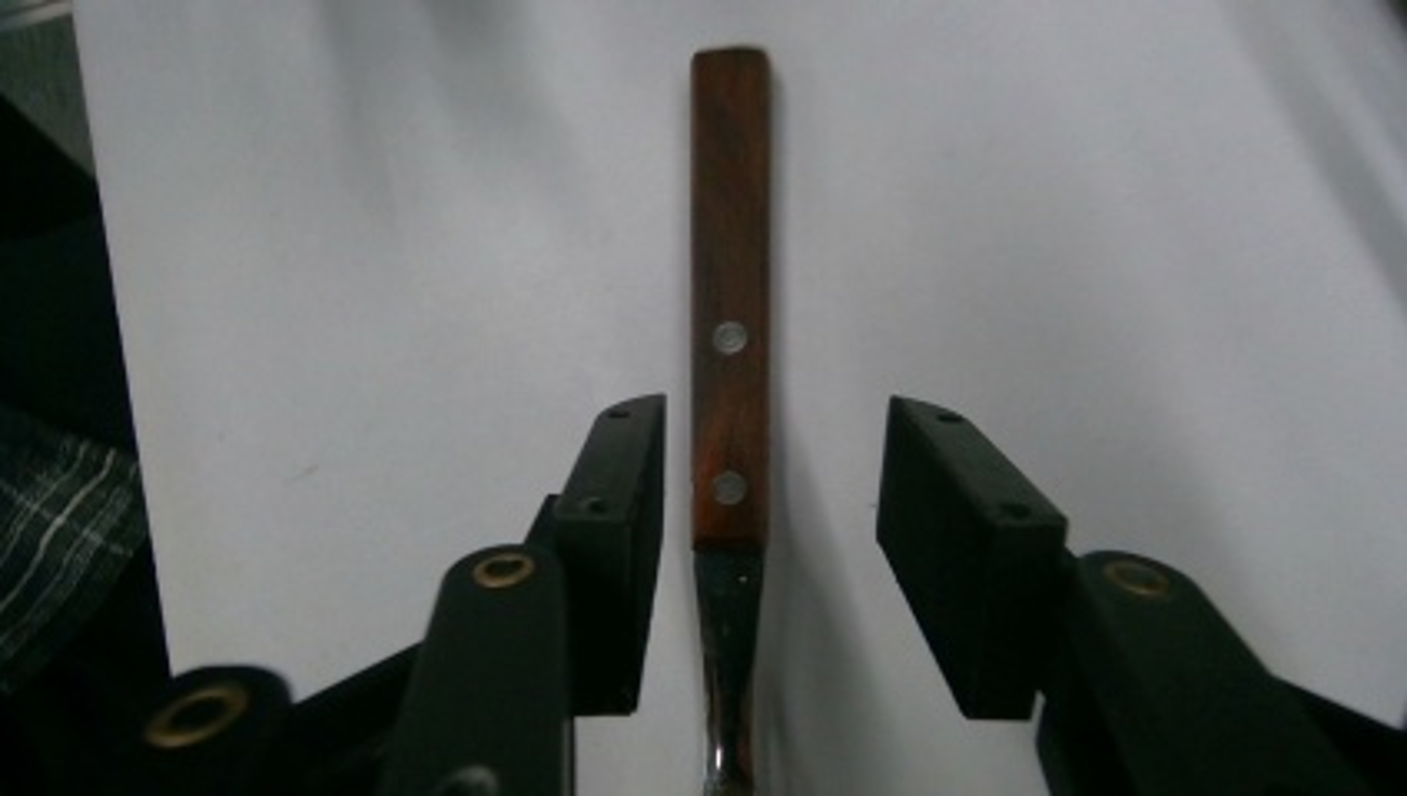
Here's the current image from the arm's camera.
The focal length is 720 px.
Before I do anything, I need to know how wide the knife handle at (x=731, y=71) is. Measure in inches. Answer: About 0.5 inches
